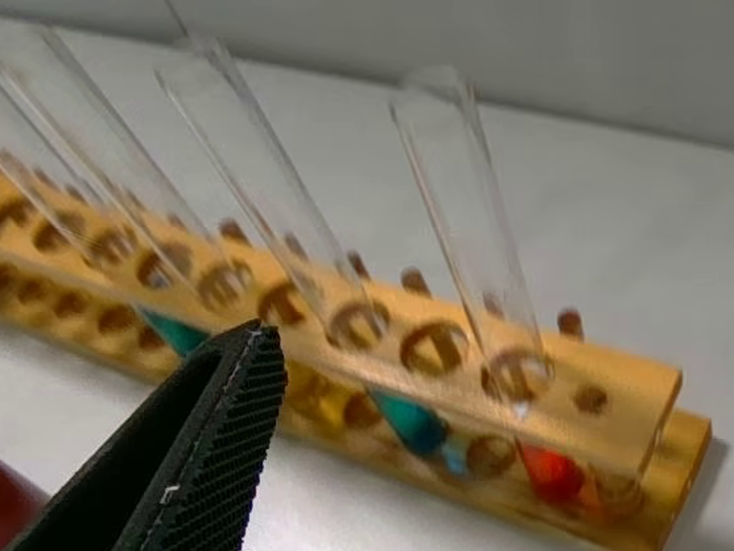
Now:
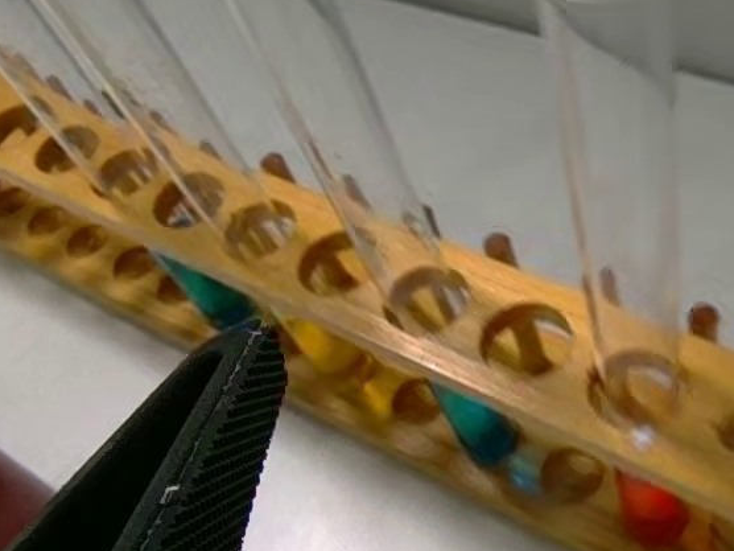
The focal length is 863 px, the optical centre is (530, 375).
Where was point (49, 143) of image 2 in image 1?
[46, 227]
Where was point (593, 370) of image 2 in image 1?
[483, 366]
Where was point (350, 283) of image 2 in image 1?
[299, 318]
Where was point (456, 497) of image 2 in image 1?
[400, 484]
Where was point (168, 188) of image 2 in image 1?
[148, 256]
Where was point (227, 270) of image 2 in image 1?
[200, 317]
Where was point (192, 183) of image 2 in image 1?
[167, 250]
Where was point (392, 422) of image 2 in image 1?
[345, 429]
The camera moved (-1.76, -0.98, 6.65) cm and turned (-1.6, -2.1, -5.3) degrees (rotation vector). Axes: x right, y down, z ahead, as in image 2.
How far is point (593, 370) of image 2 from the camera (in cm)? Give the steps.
Same point in image 1: (483, 366)
Lens distortion: small
Without the rotation = (483, 366) rotated by (1.6, 2.1, 5.3) degrees = (517, 339)
Shift in x = 517 − 593 = -76 px
Pixels from centre = 517 − 530 = -13 px
Depth = (focal length × move right − pixels from centre × move ahead) / shift = (863 × (-1.76) − (-13) × 6.65) / (-76) = (-1518.88 − (-86.45)) / (-76) = -1432.43 / (-76) = 18.8 cm
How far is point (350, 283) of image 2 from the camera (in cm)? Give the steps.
Same point in image 1: (299, 318)
Lens distortion: small
Without the rotation = (299, 318) rotated by (1.6, 2.1, 5.3) degrees = (339, 275)
Shift in x = 339 − 350 = -11 px
Pixels from centre = 339 − 530 = -191 px
Depth = (focal length × move right − pixels from centre × move ahead) / shift = (863 × (-1.76) − (-191) × 6.65) / (-11) = (-1518.88 − (-1270.15)) / (-11) = -248.73 / (-11) = 22.6 cm
